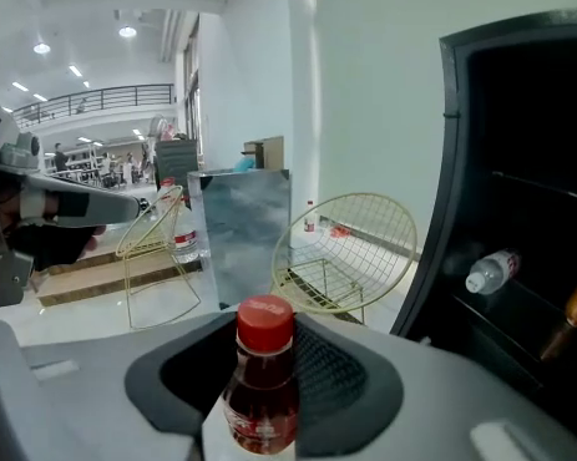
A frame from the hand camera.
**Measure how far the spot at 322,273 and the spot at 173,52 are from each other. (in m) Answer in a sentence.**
Between the spot at 322,273 and the spot at 173,52, the distance is 8.07 m.

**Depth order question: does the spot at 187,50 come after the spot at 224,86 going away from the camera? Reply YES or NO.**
YES

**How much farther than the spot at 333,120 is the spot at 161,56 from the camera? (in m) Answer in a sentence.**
The distance from the camera to the spot at 161,56 minus the distance to the spot at 333,120 comes out to 3.12 m.

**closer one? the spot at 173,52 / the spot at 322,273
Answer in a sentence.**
Of the spot at 173,52 and the spot at 322,273, the shallower in depth is the spot at 322,273.

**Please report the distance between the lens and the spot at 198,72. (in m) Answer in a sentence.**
Along the camera's viewing axis, the spot at 198,72 is 2.31 m out.

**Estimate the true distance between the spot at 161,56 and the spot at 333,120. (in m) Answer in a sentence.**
As the crow flies, the spot at 161,56 to the spot at 333,120 is 7.72 m.

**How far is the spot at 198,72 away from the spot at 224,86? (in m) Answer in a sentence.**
distance from the spot at 198,72 to the spot at 224,86 is roughly 1.44 m

